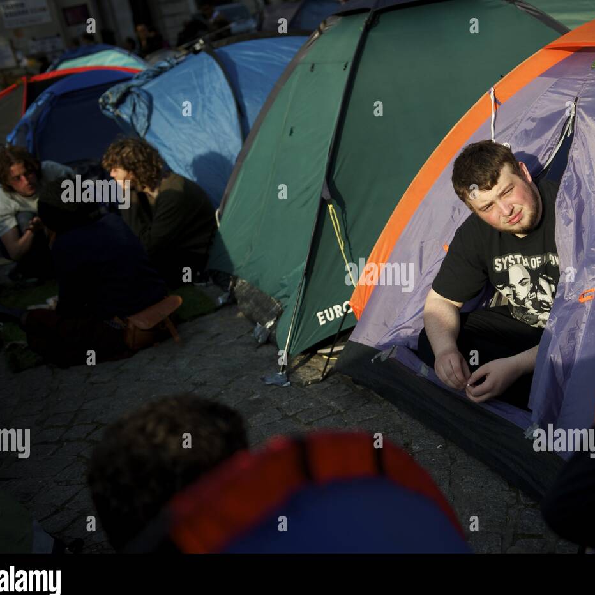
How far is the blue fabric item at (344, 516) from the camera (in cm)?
105.0
